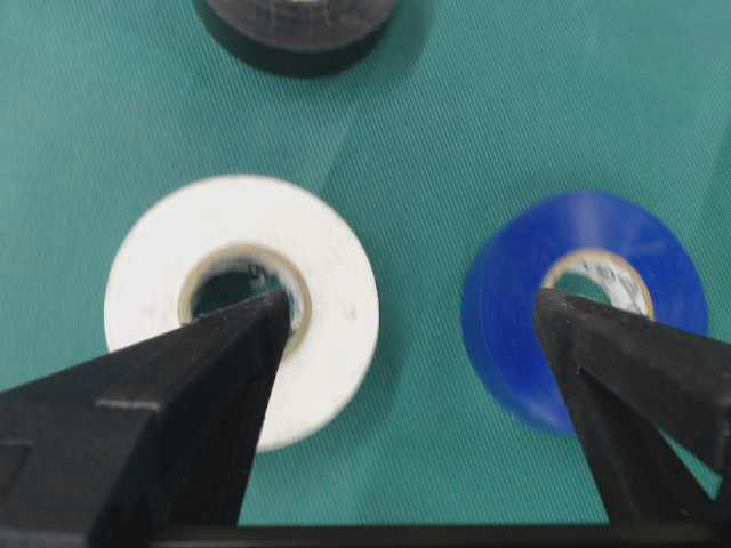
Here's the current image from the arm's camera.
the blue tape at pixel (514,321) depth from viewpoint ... 22.0 cm
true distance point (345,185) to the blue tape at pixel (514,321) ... 6.9 cm
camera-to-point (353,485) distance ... 22.1 cm
